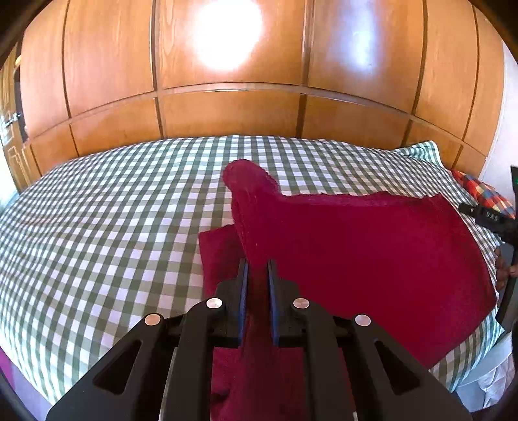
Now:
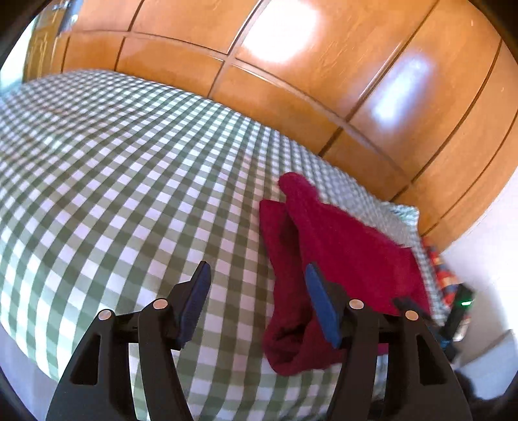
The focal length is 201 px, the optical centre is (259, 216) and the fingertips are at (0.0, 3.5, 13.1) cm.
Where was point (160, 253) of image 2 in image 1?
[109, 325]
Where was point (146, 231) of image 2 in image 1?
[99, 307]
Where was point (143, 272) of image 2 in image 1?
[98, 344]
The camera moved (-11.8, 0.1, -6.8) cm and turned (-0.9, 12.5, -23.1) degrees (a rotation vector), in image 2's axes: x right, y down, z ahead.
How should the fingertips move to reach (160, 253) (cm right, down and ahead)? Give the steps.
In image 1: (109, 325)
Lens distortion: too large to triangulate
Estimated depth ≈ 17.1 cm
Right of the camera ≈ -9.4 cm
Down from the camera ≈ 3.4 cm
From the fingertips = (right, down, depth) - fingertips = (-9.4, 3.4, 17.1) - (0.0, 3.5, 13.1) = (-9.4, -0.1, 4.0) cm
Would the fingertips close on that exact spot? no
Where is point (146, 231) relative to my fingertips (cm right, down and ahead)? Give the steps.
In image 1: (99, 307)
Lens distortion: too large to triangulate
Estimated depth ≈ 17.7 cm
Right of the camera ≈ -11.2 cm
Down from the camera ≈ 1.4 cm
From the fingertips = (right, down, depth) - fingertips = (-11.2, 1.4, 17.7) - (0.0, 3.5, 13.1) = (-11.2, -2.1, 4.6) cm
Would the fingertips close on that exact spot? no
